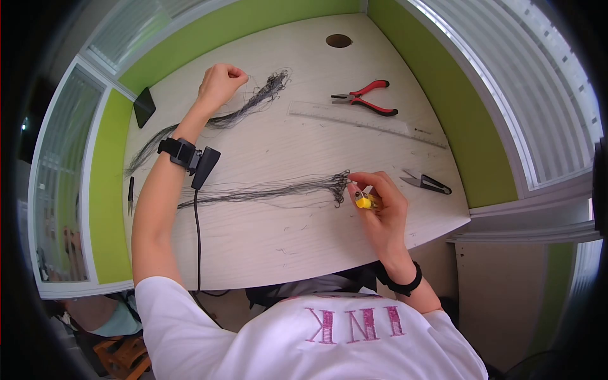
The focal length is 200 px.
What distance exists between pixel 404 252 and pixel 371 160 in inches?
6.14

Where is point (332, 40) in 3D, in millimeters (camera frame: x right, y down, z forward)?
(46, -347, 364)

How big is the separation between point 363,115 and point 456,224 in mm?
259

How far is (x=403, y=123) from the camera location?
314 millimetres

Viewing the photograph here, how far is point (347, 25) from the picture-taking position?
1.224 feet

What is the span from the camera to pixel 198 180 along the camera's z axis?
27.0 cm

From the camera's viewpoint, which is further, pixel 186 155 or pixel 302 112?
pixel 302 112

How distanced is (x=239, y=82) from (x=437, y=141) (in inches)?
14.52

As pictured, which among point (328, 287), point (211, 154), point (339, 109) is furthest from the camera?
point (328, 287)

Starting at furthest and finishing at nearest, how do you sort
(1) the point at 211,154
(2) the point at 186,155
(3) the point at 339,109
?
1. (3) the point at 339,109
2. (1) the point at 211,154
3. (2) the point at 186,155

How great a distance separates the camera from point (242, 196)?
1.040 ft

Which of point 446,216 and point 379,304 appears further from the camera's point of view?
point 446,216

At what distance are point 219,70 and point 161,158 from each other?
0.164m

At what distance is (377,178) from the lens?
23.6 centimetres

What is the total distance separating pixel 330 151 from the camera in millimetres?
317

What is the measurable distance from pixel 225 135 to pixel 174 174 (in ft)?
0.480

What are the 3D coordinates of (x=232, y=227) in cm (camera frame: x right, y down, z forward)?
(-13.7, 7.0, 30.8)

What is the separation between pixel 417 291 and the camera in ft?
0.842

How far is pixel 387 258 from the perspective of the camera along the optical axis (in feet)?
0.763

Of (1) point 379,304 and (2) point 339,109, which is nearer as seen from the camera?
(1) point 379,304

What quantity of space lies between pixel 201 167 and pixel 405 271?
1.126ft

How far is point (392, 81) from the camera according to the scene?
1.088ft

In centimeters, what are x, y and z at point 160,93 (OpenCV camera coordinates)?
(-44.6, -27.4, 39.0)
